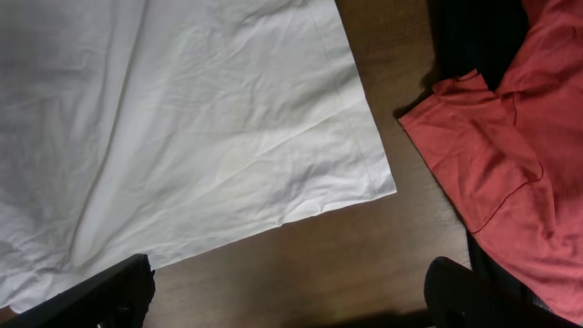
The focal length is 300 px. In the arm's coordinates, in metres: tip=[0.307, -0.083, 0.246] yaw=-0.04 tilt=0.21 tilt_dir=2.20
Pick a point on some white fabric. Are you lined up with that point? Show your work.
White fabric: pixel (189, 135)
Spot straight below the gripper: (319, 136)
Offset right in the picture ≈ -0.158 m
Offset up in the picture ≈ -0.003 m
Picture right, in the arm's axes = (cos(yaw), sin(yaw)) = (cos(-0.04), sin(-0.04)) = (0.999, -0.040)
Picture up, in the arm's axes = (-sin(yaw), cos(yaw)) = (0.040, 0.999)
Move = offset right × picture right + offset up × picture up = -0.158 × (0.999, -0.040) + (-0.003) × (0.040, 0.999) = (-0.158, 0.003) m
Target = tip + move = (0.307, -0.083) + (-0.158, 0.003) = (0.149, -0.080) m
Length of the move = √((-0.158)² + 0.003²) = 0.158 m
Lined up (within 0.02 m)? 0.158 ≥ 0.02, so no
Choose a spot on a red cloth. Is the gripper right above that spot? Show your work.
Red cloth: pixel (498, 140)
Spot straight below the gripper: (319, 136)
Offset right in the picture ≈ 0.173 m
Offset up in the picture ≈ 0.008 m
Picture right, in the arm's axes = (cos(yaw), sin(yaw)) = (cos(-0.04), sin(-0.04)) = (0.999, -0.040)
Picture up, in the arm's axes = (-sin(yaw), cos(yaw)) = (0.040, 0.999)
Move = offset right × picture right + offset up × picture up = 0.173 × (0.999, -0.040) + 0.008 × (0.040, 0.999) = (0.173, 0.001) m
Target = tip + move = (0.307, -0.083) + (0.173, 0.001) = (0.480, -0.082) m
Length of the move = √(0.173² + 0.001²) = 0.173 m
Lined up (within 0.02 m)? 0.173 ≥ 0.02, so no
